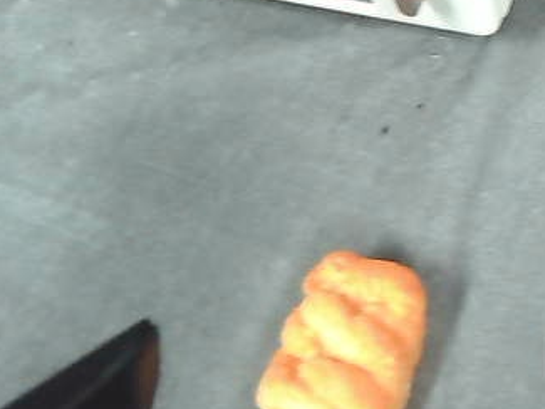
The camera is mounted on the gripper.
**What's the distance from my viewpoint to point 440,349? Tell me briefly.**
33.0 centimeters from the camera.

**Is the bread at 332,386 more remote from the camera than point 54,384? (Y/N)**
Y

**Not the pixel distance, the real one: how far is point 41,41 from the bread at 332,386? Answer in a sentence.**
My estimate is 30.8 centimeters.

